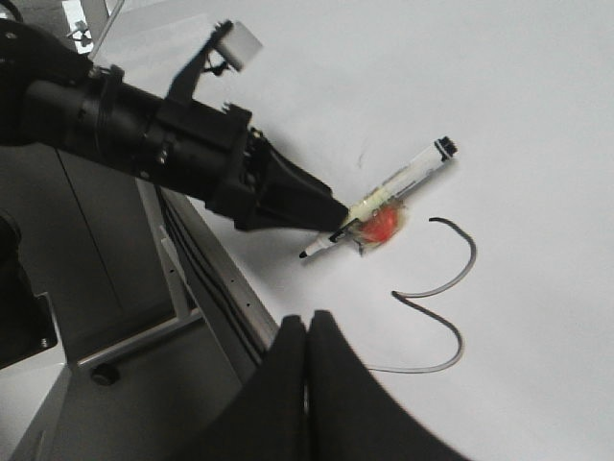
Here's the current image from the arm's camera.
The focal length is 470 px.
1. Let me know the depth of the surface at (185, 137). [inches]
10.9 in.
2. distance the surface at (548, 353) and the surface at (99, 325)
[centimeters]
129.2 cm.
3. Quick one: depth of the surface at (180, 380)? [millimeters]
1333 mm.
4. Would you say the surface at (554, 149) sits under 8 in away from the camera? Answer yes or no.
No.
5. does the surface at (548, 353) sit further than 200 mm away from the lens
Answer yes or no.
Yes.
